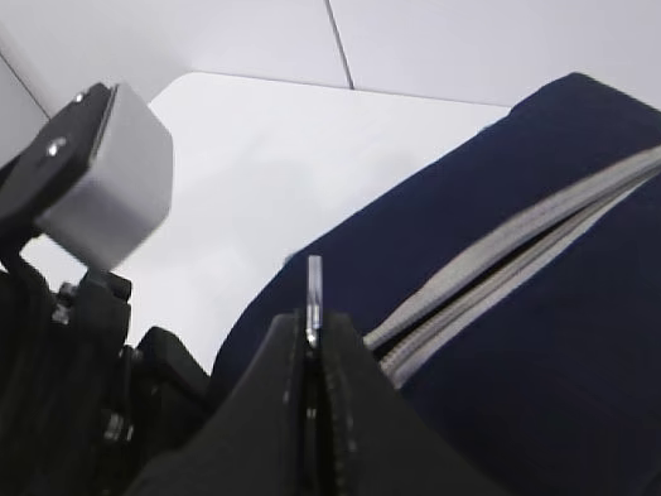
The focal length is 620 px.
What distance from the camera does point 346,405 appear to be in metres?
0.085

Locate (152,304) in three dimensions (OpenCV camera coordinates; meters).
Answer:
(-0.158, 0.050, 0.548)

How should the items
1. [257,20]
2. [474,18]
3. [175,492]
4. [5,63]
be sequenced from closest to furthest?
1. [175,492]
2. [474,18]
3. [257,20]
4. [5,63]

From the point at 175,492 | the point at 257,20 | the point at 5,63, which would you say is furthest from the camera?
the point at 5,63

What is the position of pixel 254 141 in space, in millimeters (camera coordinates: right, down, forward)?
(-85, -118, 680)

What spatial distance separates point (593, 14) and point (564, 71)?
0.193ft

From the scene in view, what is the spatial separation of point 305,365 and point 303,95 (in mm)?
637

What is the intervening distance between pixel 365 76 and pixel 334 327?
58.9 centimetres

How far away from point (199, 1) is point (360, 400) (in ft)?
2.354

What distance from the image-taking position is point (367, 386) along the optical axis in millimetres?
90

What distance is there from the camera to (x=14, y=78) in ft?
3.512

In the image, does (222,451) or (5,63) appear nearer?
(222,451)

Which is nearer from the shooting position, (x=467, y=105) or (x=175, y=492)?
(x=175, y=492)

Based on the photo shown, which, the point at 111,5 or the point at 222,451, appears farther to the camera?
the point at 111,5

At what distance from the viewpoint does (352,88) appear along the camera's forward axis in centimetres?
68.8

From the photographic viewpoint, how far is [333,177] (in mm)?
601

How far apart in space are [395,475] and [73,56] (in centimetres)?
105.3

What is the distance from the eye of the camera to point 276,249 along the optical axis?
55.6 centimetres

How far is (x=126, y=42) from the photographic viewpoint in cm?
86.2

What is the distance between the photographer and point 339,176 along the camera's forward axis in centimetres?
60.0

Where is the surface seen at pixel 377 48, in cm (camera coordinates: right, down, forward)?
(4.8, -20.2, 62.2)

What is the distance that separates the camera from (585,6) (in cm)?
47.7

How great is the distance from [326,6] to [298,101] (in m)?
0.120
